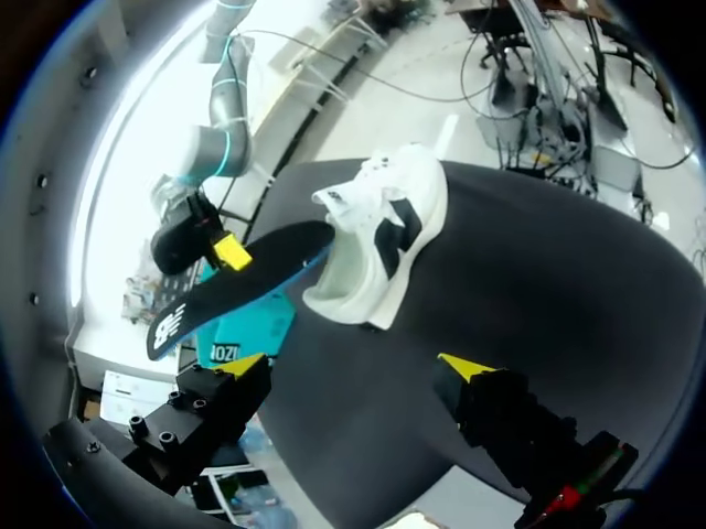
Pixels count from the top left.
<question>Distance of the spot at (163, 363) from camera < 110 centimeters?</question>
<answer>no</answer>
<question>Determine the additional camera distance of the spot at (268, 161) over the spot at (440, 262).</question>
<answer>246 centimeters</answer>
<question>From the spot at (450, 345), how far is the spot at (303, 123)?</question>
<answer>347 centimeters</answer>
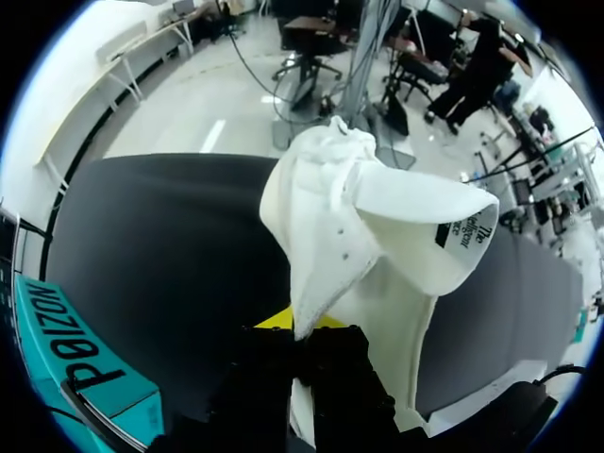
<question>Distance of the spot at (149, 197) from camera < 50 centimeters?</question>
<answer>yes</answer>
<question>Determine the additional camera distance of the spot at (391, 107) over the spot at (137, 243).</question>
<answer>63 centimeters</answer>
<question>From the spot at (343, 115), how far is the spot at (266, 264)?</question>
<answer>96 centimeters</answer>
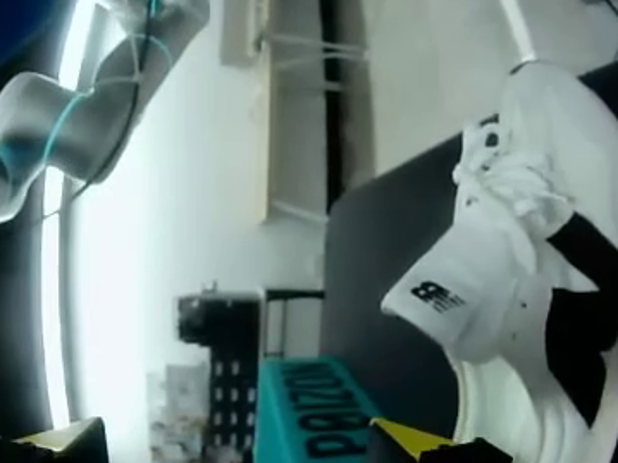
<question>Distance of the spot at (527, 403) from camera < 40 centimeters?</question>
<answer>yes</answer>
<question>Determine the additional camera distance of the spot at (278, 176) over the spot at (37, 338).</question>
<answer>93 centimeters</answer>
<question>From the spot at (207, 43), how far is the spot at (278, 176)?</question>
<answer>151 centimeters</answer>
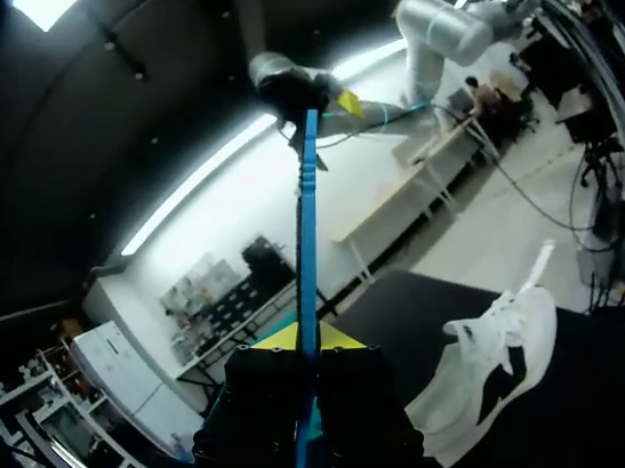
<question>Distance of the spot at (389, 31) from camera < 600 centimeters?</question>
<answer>yes</answer>
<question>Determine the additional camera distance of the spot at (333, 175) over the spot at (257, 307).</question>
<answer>45 centimeters</answer>
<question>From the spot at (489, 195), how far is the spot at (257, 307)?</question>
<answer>306 centimeters</answer>
